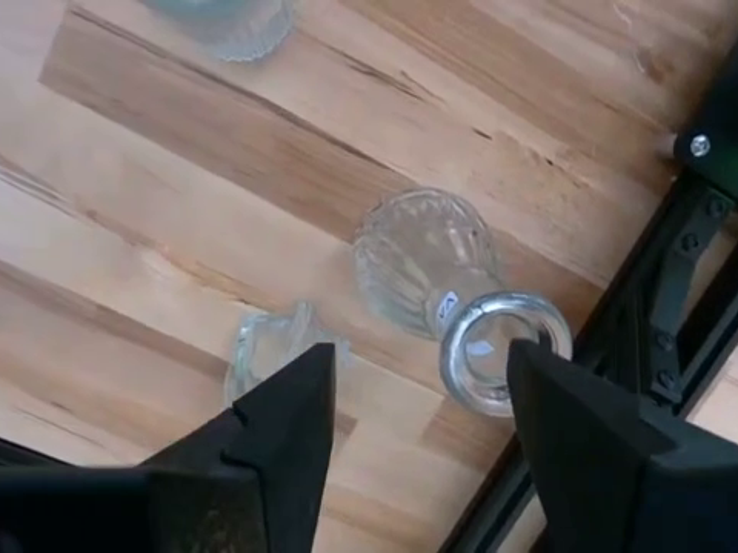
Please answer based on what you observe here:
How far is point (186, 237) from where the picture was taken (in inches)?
10.10

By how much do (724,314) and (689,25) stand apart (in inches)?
6.02

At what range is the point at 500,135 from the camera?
256mm

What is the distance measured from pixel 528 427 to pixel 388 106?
0.193 m

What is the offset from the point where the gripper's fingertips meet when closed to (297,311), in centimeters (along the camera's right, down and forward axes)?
(-5.1, 0.0, 16.2)

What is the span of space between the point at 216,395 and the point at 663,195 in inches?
10.62

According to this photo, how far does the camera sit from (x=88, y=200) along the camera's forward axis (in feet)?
0.814

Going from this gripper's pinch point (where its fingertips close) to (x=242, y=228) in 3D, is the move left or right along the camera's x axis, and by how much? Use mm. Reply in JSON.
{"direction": "left", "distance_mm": 77}

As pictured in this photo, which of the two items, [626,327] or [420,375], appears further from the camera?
[420,375]

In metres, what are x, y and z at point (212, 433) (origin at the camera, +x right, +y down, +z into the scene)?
(-0.021, 0.021, 0.066)

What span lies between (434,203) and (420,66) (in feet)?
0.220

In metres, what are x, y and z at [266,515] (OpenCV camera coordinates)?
(-0.012, 0.029, 0.060)

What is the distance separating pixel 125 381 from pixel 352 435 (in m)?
0.129

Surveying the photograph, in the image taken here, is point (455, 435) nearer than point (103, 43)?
No

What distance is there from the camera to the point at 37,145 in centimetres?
24.0

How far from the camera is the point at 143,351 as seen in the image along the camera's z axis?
0.269m

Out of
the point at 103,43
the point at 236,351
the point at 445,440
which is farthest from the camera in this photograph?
the point at 445,440

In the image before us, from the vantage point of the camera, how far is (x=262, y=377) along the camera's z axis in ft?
0.911

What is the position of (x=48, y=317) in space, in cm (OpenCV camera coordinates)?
(-16.6, 2.1, 26.0)

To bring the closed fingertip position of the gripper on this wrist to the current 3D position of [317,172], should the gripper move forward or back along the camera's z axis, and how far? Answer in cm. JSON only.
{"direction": "forward", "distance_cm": 14.5}

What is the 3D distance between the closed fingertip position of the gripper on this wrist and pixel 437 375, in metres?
0.184

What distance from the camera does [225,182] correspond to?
0.825 feet

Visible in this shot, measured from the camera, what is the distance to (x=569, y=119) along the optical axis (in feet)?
0.842

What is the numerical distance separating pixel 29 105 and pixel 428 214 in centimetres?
19.6

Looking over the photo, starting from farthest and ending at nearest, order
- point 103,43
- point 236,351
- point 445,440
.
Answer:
point 445,440, point 236,351, point 103,43

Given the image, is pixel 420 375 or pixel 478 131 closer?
pixel 478 131

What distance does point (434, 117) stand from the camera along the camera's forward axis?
0.251m
